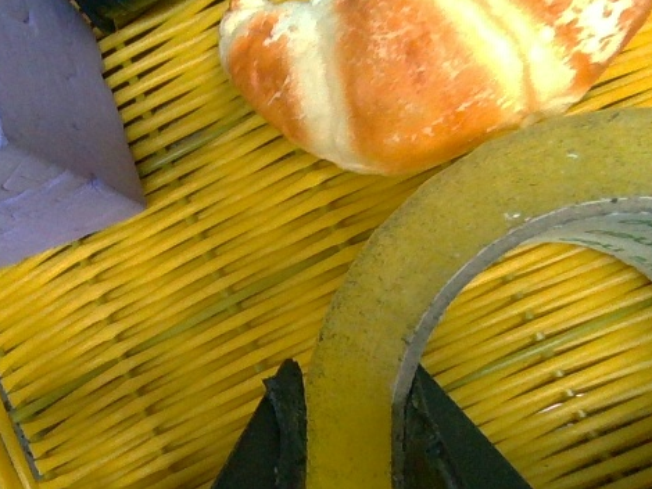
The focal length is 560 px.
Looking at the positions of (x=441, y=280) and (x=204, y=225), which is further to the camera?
(x=204, y=225)

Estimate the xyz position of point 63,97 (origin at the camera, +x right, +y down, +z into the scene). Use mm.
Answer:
(-56, -32, 118)

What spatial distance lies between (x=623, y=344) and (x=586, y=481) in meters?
0.035

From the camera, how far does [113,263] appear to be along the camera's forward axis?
148 mm

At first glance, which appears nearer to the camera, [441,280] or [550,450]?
[441,280]

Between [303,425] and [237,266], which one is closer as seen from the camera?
[303,425]

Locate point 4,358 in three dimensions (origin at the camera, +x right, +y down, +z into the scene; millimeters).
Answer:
(-89, 32, 147)

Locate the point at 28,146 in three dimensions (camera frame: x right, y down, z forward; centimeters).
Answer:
(-5.2, -1.7, 9.5)

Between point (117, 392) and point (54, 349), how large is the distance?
2.2cm

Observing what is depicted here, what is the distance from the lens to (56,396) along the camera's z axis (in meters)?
0.145

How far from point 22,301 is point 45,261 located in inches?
0.50

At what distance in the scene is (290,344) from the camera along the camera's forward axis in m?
0.143

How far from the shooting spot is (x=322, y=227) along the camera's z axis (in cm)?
14.6

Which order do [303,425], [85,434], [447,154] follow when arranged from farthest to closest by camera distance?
[85,434] → [447,154] → [303,425]

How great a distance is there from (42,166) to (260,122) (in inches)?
2.46

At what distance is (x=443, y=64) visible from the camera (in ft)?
0.354

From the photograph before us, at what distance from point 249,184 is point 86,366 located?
0.217 feet

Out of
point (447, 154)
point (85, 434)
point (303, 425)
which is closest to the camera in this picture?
point (303, 425)

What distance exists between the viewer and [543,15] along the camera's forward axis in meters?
0.104

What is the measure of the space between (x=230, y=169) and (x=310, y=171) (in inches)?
0.84

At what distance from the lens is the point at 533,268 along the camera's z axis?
0.141 meters

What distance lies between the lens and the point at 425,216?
0.093m

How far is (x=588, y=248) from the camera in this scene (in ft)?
0.462
